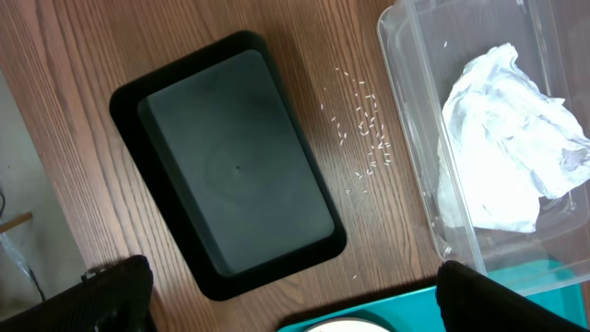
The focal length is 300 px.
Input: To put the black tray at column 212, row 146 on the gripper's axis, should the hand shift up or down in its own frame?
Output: down
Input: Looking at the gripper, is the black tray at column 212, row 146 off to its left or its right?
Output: left
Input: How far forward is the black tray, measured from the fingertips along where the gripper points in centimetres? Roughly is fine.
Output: 27 centimetres
